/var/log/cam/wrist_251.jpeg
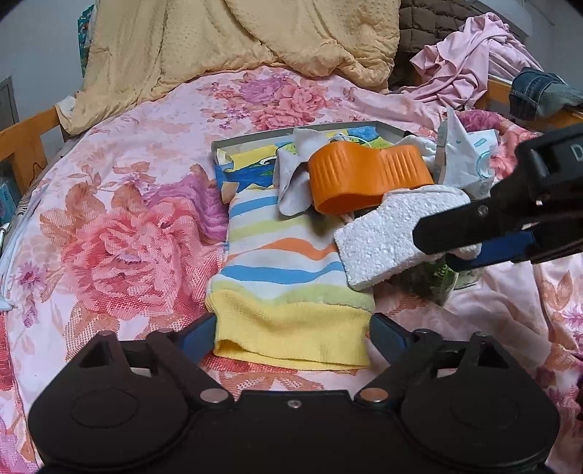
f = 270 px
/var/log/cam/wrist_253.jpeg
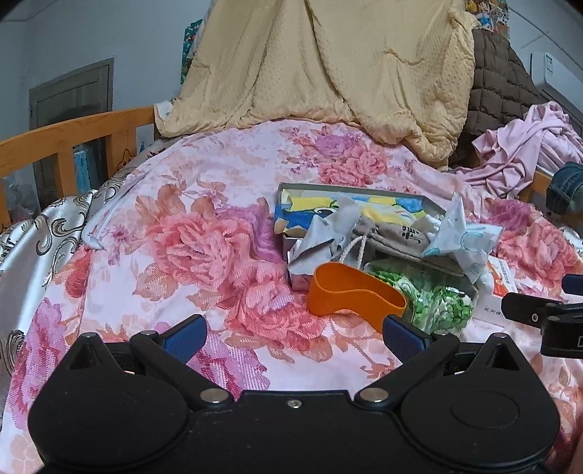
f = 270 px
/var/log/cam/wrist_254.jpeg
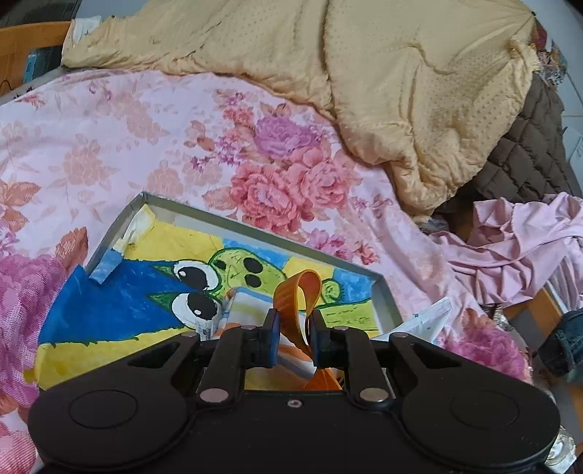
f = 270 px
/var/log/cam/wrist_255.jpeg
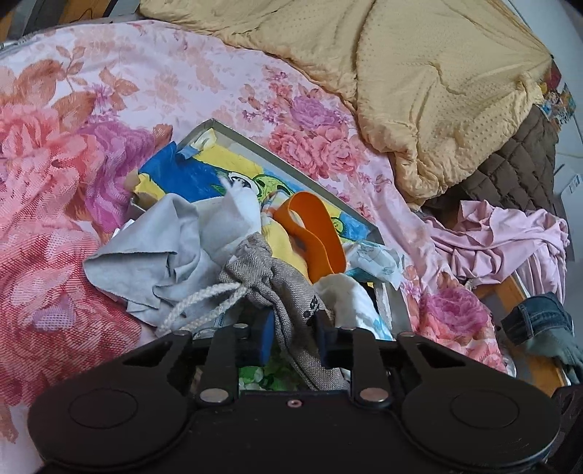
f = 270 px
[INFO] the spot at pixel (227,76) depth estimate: 48.2 centimetres
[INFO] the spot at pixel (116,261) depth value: 13.7 centimetres
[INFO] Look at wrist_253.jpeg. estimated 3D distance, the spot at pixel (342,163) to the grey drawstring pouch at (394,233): 49.4 centimetres
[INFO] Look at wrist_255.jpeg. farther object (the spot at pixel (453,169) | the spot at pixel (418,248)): the spot at pixel (453,169)
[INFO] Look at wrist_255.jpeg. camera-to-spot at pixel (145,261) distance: 14.6 centimetres
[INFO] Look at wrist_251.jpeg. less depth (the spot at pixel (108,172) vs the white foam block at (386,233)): the white foam block at (386,233)
